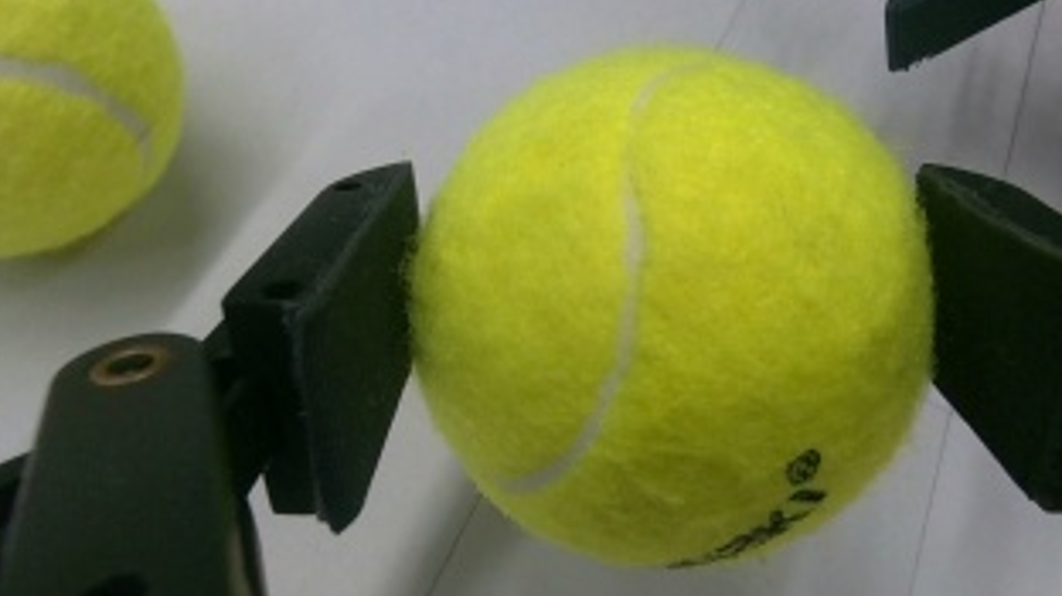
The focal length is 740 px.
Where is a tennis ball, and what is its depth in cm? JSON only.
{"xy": [668, 270], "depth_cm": 7.7}
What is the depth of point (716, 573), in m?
0.153
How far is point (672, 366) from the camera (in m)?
0.077
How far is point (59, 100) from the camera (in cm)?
11.6
